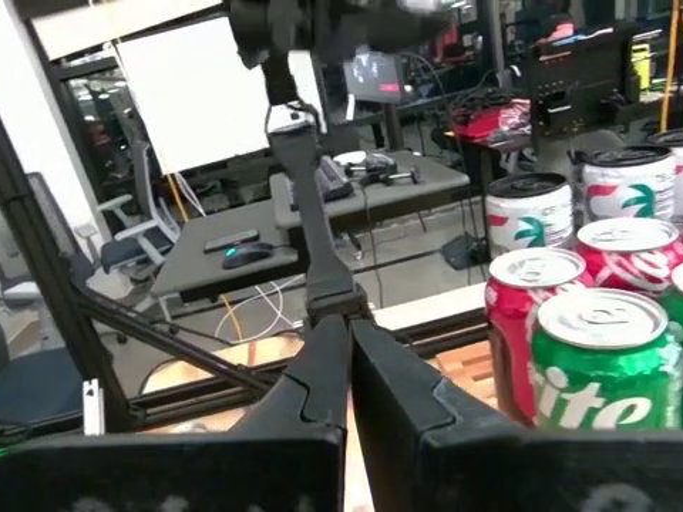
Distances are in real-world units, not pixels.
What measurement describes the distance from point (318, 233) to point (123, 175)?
9.987 ft

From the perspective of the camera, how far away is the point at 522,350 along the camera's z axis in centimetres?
29.2

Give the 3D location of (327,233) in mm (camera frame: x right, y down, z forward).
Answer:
(-22, -33, 695)

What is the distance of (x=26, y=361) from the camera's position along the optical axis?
158.3 centimetres

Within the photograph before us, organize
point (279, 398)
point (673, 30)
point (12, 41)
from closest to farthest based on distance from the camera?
point (279, 398) → point (673, 30) → point (12, 41)

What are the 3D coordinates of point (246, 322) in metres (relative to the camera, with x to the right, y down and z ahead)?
(-0.550, 0.383, 2.630)

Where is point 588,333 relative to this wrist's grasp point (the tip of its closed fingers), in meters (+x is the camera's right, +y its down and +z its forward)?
(0.114, 0.019, 0.117)

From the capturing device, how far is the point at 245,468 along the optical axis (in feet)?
0.11

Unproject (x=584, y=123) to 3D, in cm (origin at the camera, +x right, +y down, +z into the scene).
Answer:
(116.1, -63.9, 226.8)

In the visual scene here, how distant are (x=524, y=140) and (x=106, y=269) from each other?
8.293 ft

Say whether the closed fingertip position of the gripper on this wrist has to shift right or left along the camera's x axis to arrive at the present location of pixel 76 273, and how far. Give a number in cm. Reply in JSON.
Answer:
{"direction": "left", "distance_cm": 36.7}

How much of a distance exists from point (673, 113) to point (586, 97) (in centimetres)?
57.0

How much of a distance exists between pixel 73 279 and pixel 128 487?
66.3 centimetres

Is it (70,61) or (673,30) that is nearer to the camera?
(673,30)

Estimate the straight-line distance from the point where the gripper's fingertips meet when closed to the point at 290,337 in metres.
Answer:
0.77

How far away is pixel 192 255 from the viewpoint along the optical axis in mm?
1231

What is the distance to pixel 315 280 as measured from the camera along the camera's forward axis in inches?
26.30

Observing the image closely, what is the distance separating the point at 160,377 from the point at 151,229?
7.132 feet

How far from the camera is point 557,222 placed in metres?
0.33

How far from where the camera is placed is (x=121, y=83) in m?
3.06

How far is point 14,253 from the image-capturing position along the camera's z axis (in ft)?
8.82

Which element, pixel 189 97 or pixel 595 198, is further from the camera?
pixel 189 97

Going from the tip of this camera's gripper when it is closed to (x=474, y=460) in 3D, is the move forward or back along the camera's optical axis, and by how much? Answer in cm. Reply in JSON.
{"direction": "back", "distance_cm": 6.5}

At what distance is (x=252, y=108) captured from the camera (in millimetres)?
3056

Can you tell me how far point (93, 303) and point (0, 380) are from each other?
4.068 feet

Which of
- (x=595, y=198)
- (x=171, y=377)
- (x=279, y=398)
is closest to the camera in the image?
(x=279, y=398)

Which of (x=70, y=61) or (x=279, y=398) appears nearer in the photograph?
(x=279, y=398)
